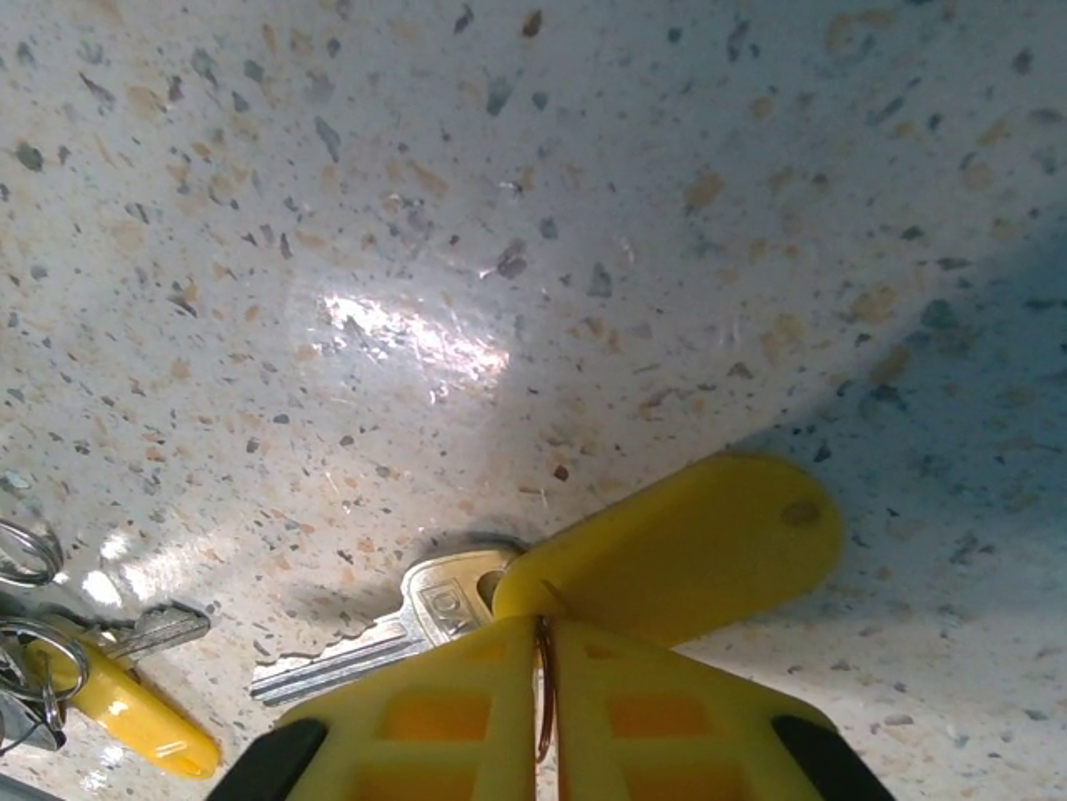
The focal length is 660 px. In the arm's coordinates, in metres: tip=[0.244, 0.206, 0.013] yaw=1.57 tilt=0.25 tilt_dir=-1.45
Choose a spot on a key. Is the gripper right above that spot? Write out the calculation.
Key: pixel (387, 634)
Spot straight below the gripper: (553, 625)
Offset right in the image ≈ -0.028 m
Offset up in the image ≈ -0.010 m
Image right, in the arm's axes = (cos(yaw), sin(yaw)) = (cos(1.57), sin(1.57)) = (0.001, 1.000)
Image up, in the arm's axes = (-sin(yaw), cos(yaw)) = (-1.000, 0.001)
Move = offset right × image right + offset up × image up = -0.028 × (0.001, 1.000) + (-0.010) × (-1.000, 0.001) = (0.010, -0.028) m
New position = tip + move = (0.244, 0.206) + (0.010, -0.028) = (0.254, 0.178) m
Distance to move = √(0.010² + (-0.028)²) = 0.030 m
Lined up (within 0.02 m)? 0.030 ≥ 0.02, so no
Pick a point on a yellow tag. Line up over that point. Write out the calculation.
Yellow tag: pixel (684, 541)
Spot straight below the gripper: (553, 625)
Offset right in the image ≈ 0.018 m
Offset up in the image ≈ 0.022 m
Image right, in the arm's axes = (cos(yaw), sin(yaw)) = (cos(1.57), sin(1.57)) = (0.001, 1.000)
Image up, in the arm's axes = (-sin(yaw), cos(yaw)) = (-1.000, 0.001)
Move = offset right × image right + offset up × image up = 0.018 × (0.001, 1.000) + 0.022 × (-1.000, 0.001) = (-0.022, 0.018) m
New position = tip + move = (0.244, 0.206) + (-0.022, 0.018) = (0.222, 0.224) m
Distance to move = √((-0.022)² + 0.018²) = 0.028 m
Already lined up (within 0.02 m)? 0.028 ≥ 0.02, so no
